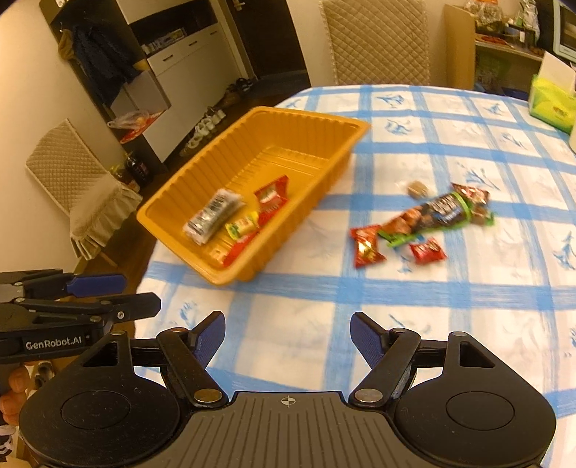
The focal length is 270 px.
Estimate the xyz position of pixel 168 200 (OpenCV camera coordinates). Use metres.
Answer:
(-0.168, -0.049, 0.359)

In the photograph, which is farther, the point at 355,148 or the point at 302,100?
the point at 302,100

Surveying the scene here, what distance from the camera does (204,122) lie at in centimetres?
220.8

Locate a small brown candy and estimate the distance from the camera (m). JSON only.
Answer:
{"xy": [417, 189], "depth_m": 0.302}

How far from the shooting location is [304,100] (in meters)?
0.544

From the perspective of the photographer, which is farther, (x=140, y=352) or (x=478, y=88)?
(x=478, y=88)

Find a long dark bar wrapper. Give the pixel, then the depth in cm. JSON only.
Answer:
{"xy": [442, 212], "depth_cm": 26.8}

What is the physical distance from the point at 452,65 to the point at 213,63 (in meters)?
2.246

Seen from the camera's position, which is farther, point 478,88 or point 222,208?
point 478,88

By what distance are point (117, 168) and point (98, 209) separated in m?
0.687

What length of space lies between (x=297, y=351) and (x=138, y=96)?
2.353m

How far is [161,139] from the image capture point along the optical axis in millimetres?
1898

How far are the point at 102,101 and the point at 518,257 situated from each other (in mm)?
2336

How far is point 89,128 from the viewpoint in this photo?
1.535 metres

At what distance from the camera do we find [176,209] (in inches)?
14.51

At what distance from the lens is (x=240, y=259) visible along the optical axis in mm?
235

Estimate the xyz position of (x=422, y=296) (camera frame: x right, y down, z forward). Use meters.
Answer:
(0.128, 0.058, 0.233)

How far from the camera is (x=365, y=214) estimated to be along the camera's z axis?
312mm

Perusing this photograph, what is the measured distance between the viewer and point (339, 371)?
21.4 cm
